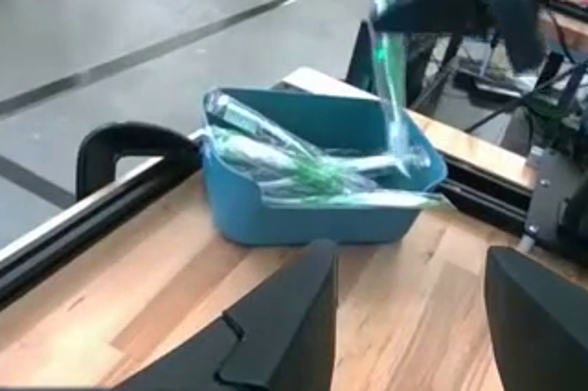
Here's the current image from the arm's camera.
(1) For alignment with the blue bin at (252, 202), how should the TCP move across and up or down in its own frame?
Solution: Go 9.6 centimetres to the left and 12.0 centimetres down.
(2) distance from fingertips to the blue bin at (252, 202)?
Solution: About 36.3 centimetres straight-line.
